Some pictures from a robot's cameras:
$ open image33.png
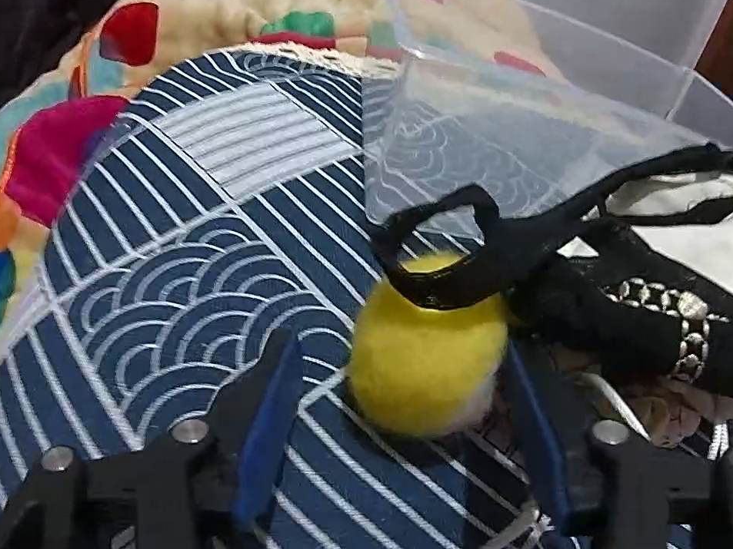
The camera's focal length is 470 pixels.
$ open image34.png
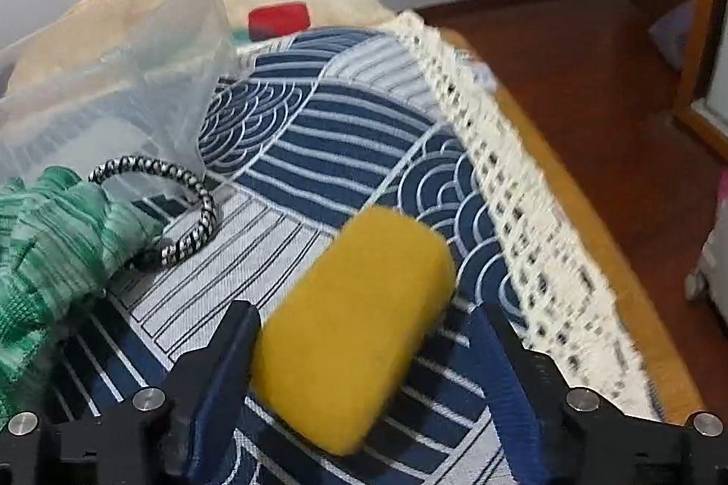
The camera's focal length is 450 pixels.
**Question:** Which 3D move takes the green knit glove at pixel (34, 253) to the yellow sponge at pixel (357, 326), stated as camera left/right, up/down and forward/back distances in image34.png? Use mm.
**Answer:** Right by 109 mm / down by 14 mm / back by 11 mm.

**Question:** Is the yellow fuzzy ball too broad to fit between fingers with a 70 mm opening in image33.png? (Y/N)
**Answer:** N.

